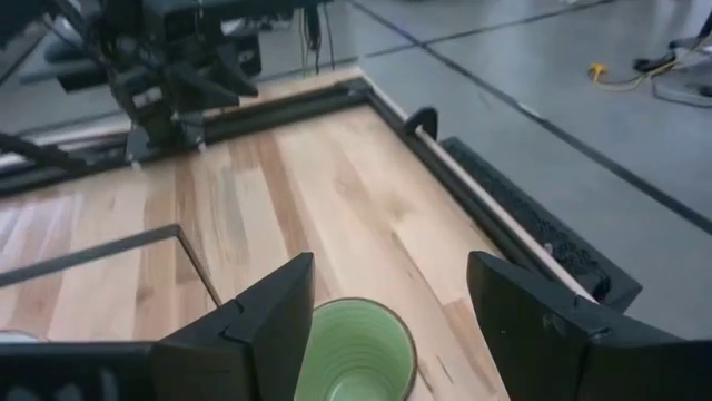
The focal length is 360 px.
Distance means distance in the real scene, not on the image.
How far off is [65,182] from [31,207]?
6.1cm

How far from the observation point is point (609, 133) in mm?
2044

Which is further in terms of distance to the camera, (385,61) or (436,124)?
(385,61)

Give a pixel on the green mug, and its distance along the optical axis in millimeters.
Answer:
(356,350), 275 millimeters

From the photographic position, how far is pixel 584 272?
0.695 meters

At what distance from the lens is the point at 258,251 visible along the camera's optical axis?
0.443 meters

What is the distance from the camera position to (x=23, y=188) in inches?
22.33

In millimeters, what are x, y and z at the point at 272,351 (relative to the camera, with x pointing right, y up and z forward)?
(-16, -29, 69)

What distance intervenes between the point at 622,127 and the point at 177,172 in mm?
2405

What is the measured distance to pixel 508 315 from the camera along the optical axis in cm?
8.2

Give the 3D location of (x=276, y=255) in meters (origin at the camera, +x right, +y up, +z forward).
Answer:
(-0.097, -0.064, 0.435)

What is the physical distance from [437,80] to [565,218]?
5.018 ft

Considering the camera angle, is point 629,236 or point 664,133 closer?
point 629,236

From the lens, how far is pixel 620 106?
7.367 ft

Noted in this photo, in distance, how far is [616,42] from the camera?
2.905m

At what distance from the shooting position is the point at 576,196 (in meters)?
1.688

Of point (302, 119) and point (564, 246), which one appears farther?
point (564, 246)

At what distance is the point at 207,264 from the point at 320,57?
120.5 centimetres
